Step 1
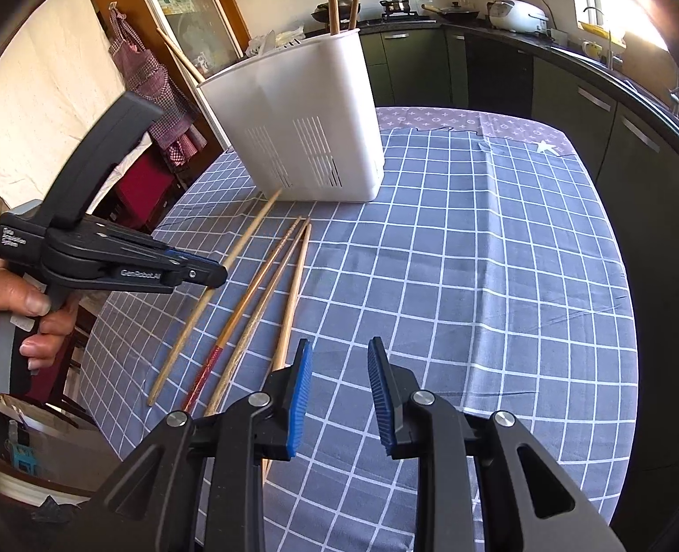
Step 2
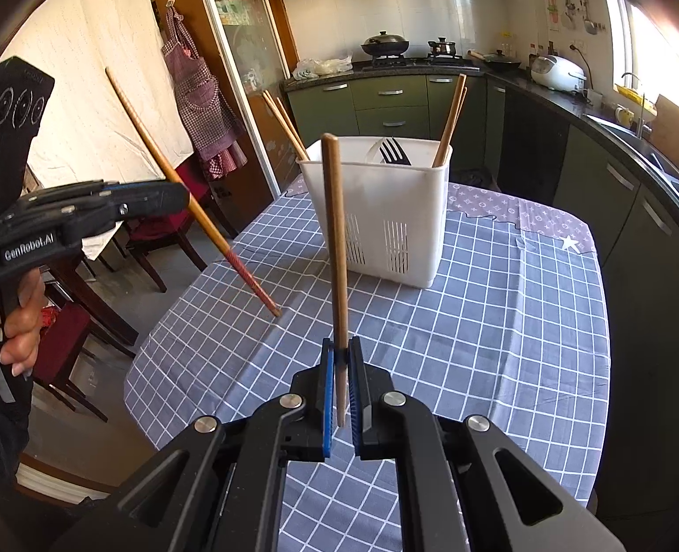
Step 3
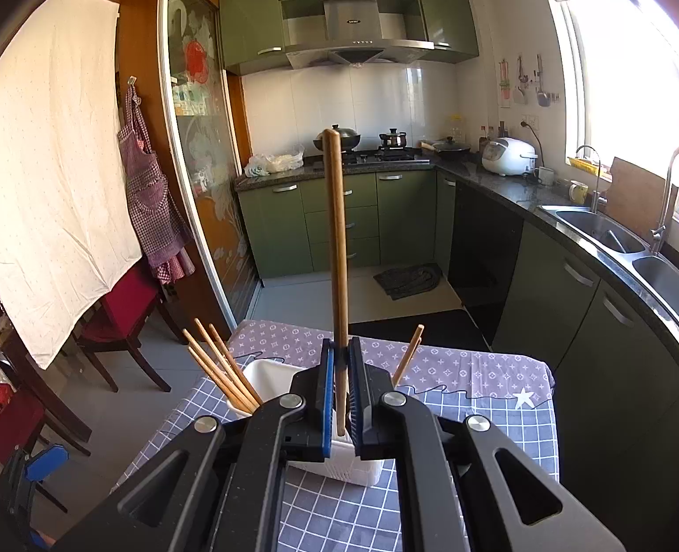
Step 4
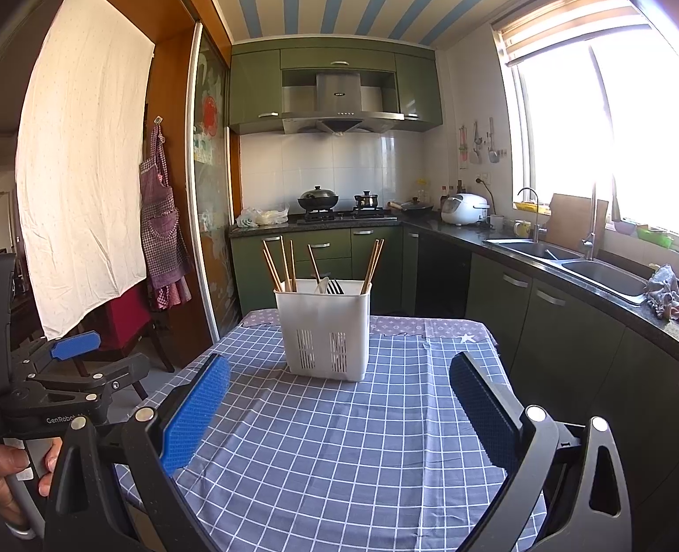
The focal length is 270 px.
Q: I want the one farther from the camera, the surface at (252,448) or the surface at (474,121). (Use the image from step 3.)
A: surface at (474,121)
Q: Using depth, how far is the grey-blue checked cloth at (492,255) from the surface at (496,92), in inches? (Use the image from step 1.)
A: 49.1
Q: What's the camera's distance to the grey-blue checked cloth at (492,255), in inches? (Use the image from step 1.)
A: 7.4
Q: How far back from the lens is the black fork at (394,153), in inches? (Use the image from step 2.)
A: 10.1
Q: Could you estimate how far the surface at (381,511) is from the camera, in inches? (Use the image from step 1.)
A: 4.4
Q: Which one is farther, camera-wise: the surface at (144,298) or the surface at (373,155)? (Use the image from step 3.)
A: surface at (373,155)
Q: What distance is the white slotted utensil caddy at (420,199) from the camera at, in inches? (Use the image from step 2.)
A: 8.6
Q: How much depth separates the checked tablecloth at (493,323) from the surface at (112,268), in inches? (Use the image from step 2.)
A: 67.9
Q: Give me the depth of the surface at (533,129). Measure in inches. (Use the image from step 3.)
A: 44.7
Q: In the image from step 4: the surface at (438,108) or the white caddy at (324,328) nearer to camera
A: white caddy at (324,328)
